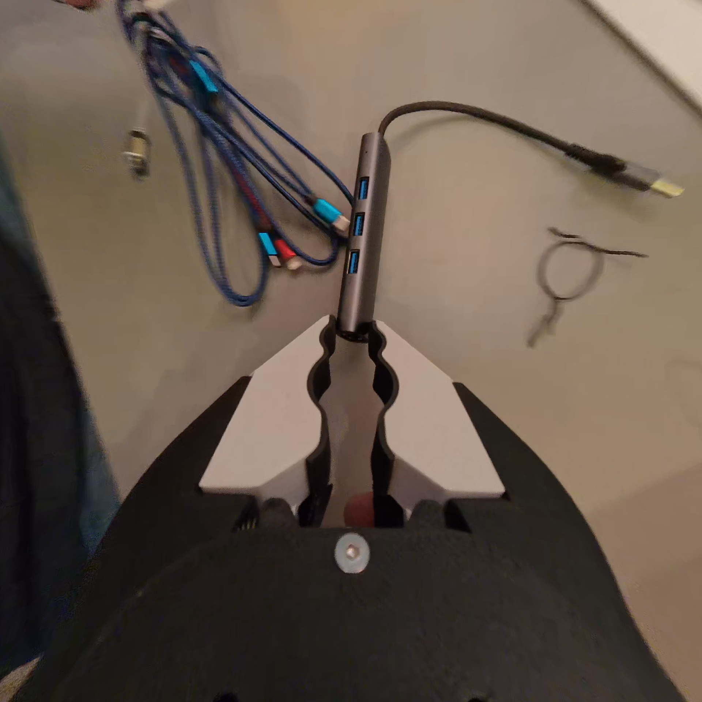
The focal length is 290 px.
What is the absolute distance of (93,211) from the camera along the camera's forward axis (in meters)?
0.21

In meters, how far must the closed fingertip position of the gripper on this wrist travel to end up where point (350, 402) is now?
0.05

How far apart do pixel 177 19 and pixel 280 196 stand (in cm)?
17.9

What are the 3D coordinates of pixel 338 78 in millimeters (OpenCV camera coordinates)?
(-8, -189, 204)

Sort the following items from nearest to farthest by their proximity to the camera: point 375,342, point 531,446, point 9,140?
point 375,342 → point 531,446 → point 9,140

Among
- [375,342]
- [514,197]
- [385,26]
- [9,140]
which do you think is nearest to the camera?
[375,342]

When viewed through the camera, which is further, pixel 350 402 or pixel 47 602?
pixel 47 602

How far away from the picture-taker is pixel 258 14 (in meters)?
0.22

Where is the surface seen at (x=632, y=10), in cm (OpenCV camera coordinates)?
(17.3, -20.9, 18.1)

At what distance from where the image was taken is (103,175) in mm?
216

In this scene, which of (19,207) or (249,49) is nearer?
(249,49)

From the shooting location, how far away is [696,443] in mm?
147

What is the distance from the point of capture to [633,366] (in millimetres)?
155

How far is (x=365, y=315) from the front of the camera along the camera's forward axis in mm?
147

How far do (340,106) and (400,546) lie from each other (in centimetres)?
25.1

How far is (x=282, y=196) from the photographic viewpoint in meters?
0.20

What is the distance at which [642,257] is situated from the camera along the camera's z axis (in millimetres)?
162

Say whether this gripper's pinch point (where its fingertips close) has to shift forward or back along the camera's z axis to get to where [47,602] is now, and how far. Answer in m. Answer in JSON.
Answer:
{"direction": "forward", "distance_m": 0.044}

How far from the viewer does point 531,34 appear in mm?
191

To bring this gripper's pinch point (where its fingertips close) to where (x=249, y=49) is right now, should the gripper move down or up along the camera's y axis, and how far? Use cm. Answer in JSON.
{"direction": "up", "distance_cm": 20.7}

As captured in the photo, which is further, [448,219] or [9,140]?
[9,140]

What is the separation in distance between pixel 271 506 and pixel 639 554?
18.9cm

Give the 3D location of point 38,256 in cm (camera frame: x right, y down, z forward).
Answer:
(-24.9, -7.5, 23.5)

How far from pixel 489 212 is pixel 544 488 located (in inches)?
6.52

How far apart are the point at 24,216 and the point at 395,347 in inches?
12.89

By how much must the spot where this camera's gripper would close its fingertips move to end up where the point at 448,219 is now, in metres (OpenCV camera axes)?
(0.059, -0.065, 0.028)

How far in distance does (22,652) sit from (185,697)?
0.991 ft
